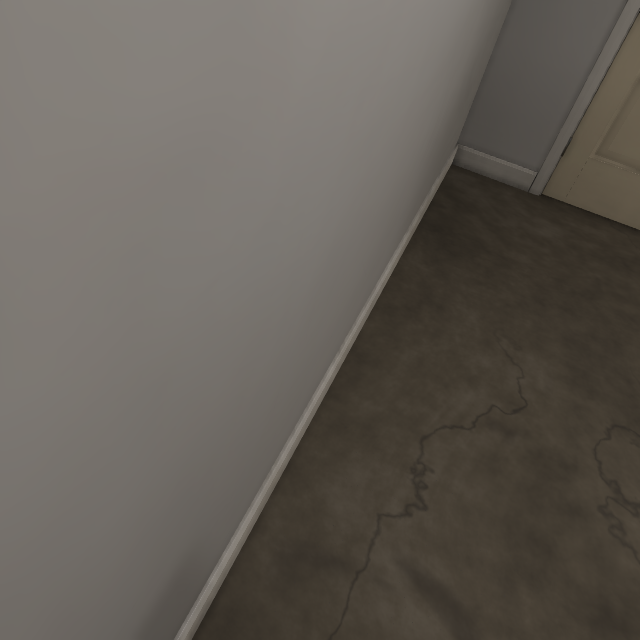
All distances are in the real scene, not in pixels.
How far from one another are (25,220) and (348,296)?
3.306ft

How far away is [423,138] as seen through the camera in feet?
4.294

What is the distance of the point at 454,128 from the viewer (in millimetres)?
2091

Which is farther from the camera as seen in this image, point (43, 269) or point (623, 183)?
point (623, 183)

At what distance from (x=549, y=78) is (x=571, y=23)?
211 millimetres

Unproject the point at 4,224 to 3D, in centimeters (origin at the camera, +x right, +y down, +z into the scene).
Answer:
(-11.9, -3.6, 20.6)

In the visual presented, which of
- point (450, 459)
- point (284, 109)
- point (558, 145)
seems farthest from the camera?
point (558, 145)

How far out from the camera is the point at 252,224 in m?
0.455

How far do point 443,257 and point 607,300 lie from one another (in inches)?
25.27

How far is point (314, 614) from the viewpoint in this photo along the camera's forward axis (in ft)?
3.527

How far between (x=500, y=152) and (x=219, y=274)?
2421 millimetres

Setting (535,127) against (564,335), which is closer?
(564,335)

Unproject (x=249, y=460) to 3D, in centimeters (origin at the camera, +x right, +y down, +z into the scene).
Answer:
(-11.5, 22.9, 89.0)

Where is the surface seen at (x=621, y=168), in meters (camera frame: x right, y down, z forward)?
(1.320, -0.663, 2.388)

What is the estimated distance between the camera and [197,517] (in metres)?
0.707

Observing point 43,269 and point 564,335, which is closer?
point 43,269

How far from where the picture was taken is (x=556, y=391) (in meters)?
1.656

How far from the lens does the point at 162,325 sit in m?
0.372

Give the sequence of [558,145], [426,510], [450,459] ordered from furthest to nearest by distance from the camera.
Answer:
[558,145], [450,459], [426,510]

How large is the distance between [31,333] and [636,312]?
2225 millimetres

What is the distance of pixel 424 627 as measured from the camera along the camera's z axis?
43.19 inches

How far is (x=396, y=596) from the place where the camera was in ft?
3.708

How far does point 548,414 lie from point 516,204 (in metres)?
1.221
